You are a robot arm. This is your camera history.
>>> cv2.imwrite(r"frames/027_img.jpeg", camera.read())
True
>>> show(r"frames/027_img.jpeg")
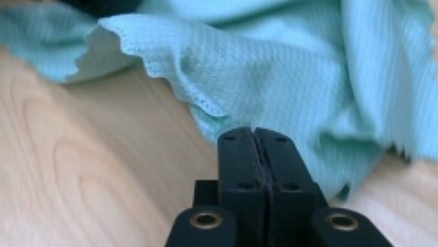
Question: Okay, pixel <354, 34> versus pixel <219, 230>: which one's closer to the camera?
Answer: pixel <219, 230>

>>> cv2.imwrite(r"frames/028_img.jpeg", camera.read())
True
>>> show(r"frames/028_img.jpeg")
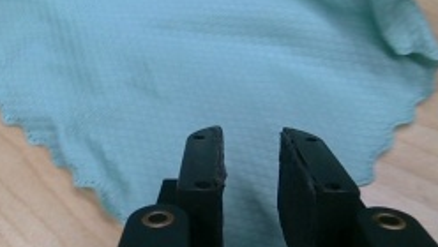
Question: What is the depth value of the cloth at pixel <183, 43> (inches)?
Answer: 6.0 inches

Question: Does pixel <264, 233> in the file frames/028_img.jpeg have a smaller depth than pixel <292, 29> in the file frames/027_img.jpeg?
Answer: yep

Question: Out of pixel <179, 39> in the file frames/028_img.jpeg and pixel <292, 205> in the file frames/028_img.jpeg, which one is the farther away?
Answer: pixel <179, 39> in the file frames/028_img.jpeg

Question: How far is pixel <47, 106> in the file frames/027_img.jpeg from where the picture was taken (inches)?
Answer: 7.0 inches

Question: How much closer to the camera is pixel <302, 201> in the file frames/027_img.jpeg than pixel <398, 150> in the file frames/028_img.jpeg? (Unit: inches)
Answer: 2.1 inches

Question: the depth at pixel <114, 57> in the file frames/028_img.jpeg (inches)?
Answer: 5.9 inches

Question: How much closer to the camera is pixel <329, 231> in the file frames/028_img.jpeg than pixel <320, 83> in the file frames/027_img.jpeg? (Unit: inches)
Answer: 3.0 inches

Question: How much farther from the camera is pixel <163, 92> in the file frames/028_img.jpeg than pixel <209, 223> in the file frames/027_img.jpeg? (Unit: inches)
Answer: 2.9 inches

